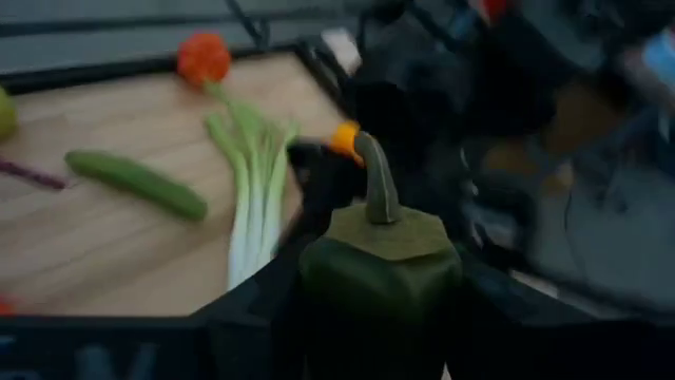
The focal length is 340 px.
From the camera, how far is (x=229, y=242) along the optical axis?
443 millimetres

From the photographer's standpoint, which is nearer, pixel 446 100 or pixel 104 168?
pixel 446 100

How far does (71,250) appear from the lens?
359 millimetres

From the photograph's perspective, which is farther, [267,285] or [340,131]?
[340,131]

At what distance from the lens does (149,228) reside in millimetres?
405

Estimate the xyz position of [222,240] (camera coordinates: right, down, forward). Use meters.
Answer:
(-0.152, 0.061, 0.440)

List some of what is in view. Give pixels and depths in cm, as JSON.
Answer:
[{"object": "dark green pepper", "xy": [381, 277], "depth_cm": 7.4}]

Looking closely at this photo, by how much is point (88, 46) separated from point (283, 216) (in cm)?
154.5

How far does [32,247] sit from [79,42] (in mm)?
1537

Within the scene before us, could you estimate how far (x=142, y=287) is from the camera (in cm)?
37.4

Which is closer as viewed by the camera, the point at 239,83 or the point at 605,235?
the point at 239,83

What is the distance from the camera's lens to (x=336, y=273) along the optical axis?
0.078 metres

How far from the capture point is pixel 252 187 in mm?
469

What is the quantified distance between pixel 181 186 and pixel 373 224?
389mm

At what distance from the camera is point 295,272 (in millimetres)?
78

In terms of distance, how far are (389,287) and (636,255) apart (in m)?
3.674

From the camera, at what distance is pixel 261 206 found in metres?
0.459

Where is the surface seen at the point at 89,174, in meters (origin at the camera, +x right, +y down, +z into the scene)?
(-0.292, -0.021, 0.393)
